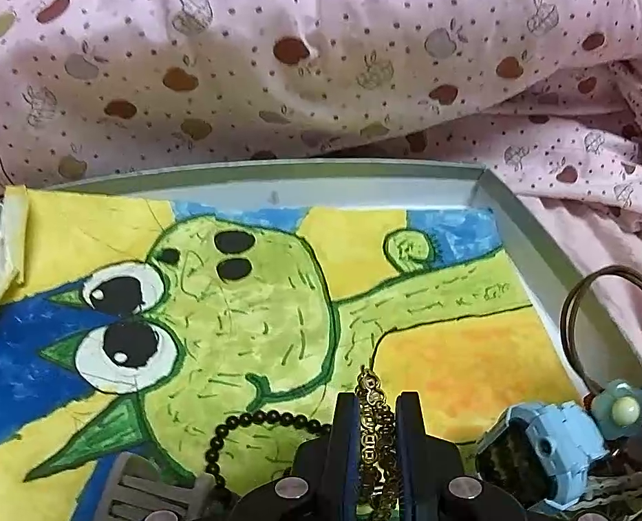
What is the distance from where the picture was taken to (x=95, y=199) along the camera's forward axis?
236 millimetres

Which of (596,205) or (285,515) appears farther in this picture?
(596,205)

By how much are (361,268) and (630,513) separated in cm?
18.8

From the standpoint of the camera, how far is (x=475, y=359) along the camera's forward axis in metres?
0.200

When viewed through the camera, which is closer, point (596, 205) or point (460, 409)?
point (460, 409)

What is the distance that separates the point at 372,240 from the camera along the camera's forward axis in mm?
258

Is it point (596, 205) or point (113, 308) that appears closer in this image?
point (113, 308)

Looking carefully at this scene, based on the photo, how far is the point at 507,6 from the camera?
0.190m

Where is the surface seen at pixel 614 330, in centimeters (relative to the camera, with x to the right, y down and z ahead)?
(15.5, 3.5, 18.3)

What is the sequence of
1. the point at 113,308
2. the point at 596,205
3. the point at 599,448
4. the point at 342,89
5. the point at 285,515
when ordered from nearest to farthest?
the point at 285,515 < the point at 599,448 < the point at 113,308 < the point at 342,89 < the point at 596,205

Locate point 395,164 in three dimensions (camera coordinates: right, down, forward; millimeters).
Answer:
(48, -64, 275)

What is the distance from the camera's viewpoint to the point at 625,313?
226 millimetres

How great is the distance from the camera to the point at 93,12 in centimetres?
16.8

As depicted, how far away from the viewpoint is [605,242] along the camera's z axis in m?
0.282

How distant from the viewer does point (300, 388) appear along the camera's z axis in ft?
0.596

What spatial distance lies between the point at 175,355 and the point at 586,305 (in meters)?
0.220

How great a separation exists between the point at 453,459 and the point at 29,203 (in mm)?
256

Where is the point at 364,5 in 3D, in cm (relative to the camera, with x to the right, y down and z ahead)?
(1.8, -13.2, 18.8)

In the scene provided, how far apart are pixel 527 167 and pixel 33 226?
0.367m

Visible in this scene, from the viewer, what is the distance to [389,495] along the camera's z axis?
3.76 inches

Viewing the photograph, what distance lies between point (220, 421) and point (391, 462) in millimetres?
91

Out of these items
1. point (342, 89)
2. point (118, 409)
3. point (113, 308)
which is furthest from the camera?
point (342, 89)

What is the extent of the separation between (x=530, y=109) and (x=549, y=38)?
0.381ft
